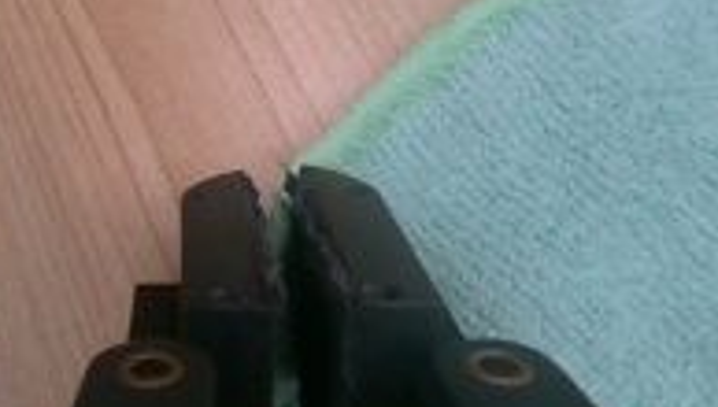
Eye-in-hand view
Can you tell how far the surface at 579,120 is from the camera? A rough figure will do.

5 inches

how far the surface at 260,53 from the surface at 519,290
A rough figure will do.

2 inches

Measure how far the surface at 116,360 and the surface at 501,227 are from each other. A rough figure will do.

3 inches

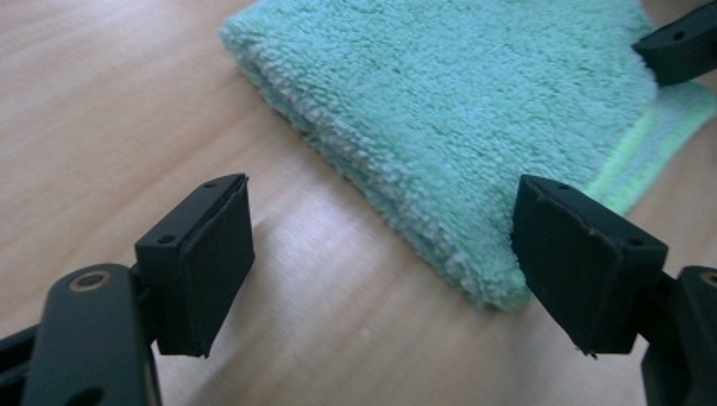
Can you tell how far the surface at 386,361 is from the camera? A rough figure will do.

4 inches

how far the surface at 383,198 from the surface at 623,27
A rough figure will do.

5 inches

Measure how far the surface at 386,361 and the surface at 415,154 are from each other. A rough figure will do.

2 inches

